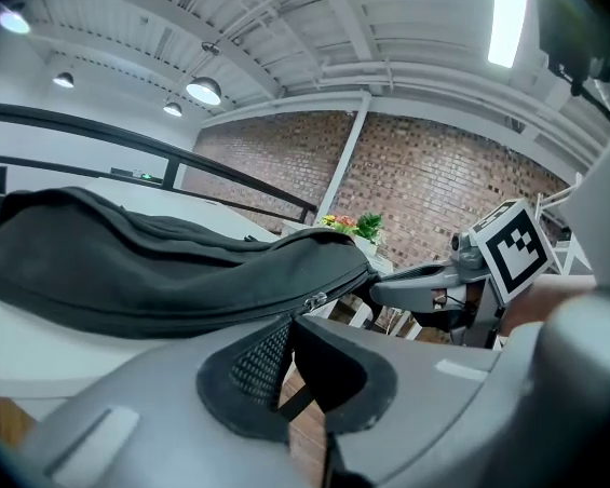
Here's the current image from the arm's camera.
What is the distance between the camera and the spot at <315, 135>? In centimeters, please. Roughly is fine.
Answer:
209 cm
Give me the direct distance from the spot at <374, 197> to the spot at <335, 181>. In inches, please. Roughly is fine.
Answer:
18 in
